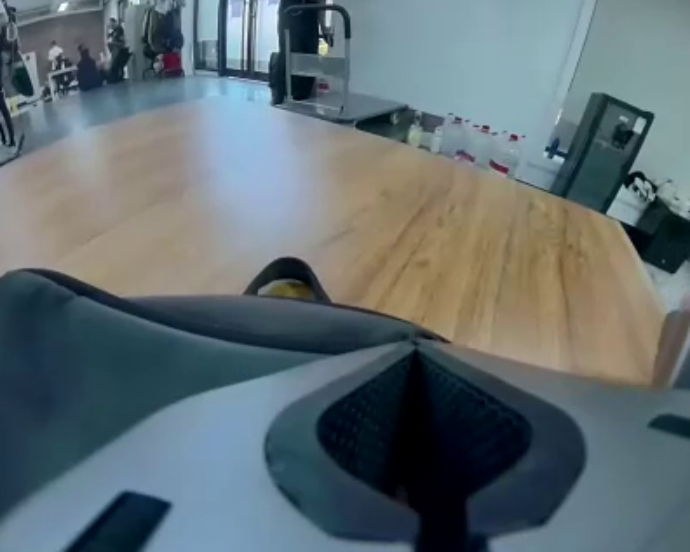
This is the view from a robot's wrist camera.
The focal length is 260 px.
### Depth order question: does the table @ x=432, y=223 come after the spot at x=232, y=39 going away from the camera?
nope

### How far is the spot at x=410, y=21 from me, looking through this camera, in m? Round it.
1.56 m

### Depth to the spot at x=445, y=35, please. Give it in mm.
1495 mm

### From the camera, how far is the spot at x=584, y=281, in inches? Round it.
8 in

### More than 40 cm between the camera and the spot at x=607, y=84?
yep

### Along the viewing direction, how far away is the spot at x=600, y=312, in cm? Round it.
18 cm

